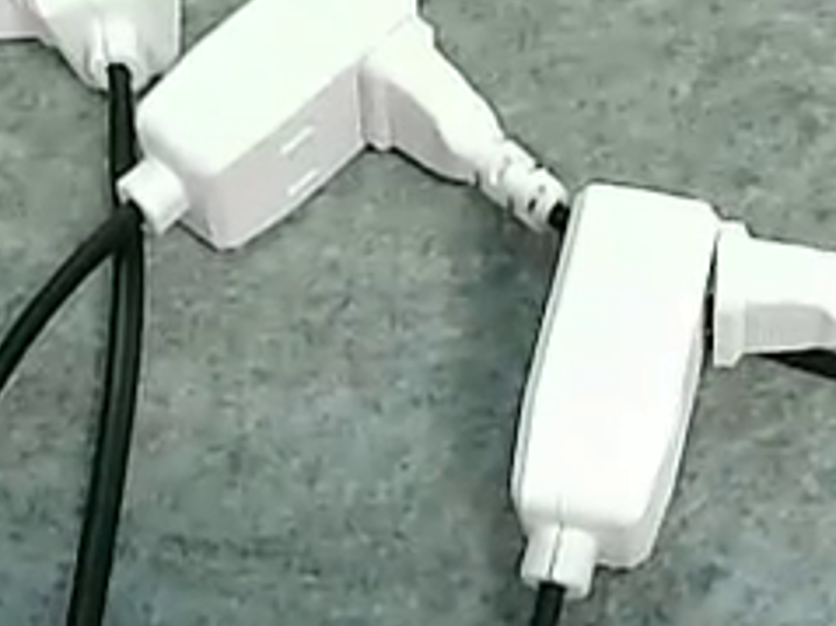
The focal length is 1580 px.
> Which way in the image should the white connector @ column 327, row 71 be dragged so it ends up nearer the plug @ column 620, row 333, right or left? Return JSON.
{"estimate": "right"}
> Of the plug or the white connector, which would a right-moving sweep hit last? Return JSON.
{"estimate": "the plug"}
